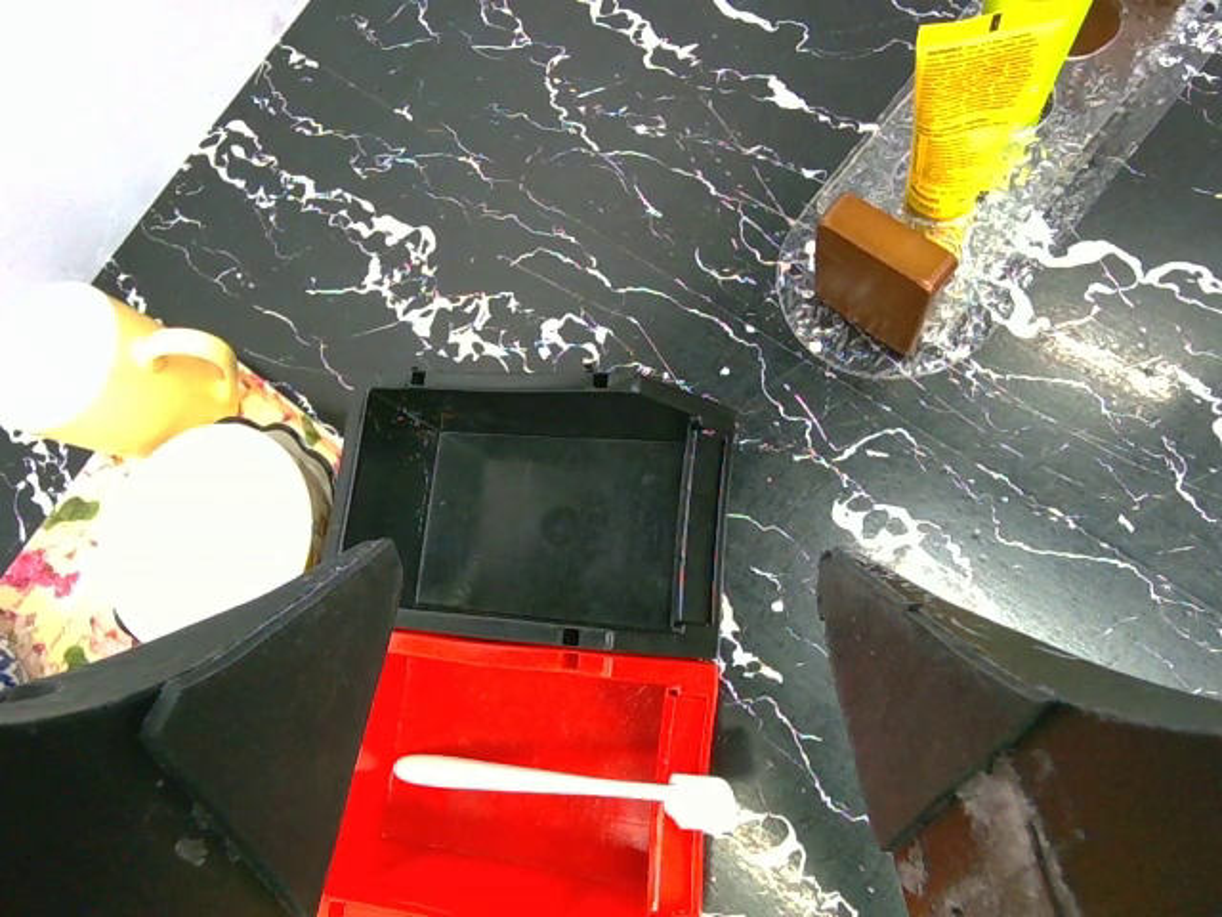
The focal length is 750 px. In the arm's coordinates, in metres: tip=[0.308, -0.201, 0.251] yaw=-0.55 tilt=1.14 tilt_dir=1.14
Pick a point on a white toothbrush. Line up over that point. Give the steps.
White toothbrush: pixel (701, 803)
Spot straight below the gripper: (711, 618)
Offset right in the image ~ -0.004 m
Offset up in the image ~ -0.076 m
Image right, in the arm's axes = (cos(yaw), sin(yaw)) = (cos(-0.55), sin(-0.55)) = (0.853, -0.523)
Image up, in the arm's axes = (-sin(yaw), cos(yaw)) = (0.523, 0.853)
Move = offset right * image right + offset up * image up = -0.004 * (0.853, -0.523) + (-0.076) * (0.523, 0.853) = (-0.043, -0.063) m
New position = tip + move = (0.308, -0.201) + (-0.043, -0.063) = (0.265, -0.264) m
Length of the move = sqrt((-0.043)**2 + (-0.063)**2) = 0.076 m
Lined up to begin with (within 0.02 m)? 0.076 >= 0.02, so no
